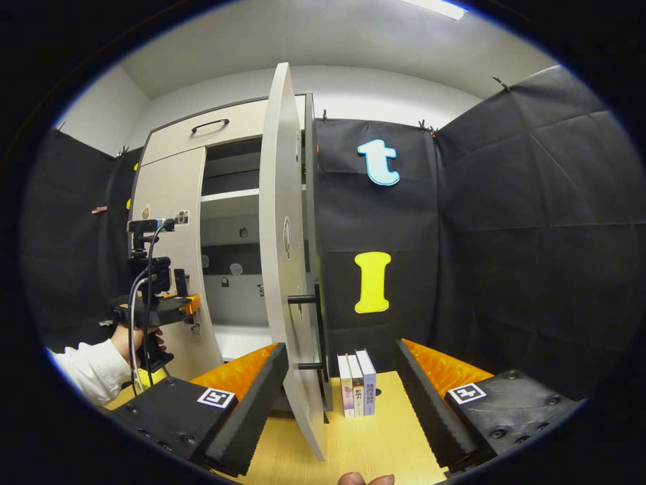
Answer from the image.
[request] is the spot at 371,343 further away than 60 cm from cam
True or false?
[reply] True
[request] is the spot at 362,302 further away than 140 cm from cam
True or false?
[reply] False
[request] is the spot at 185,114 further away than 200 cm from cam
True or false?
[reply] False
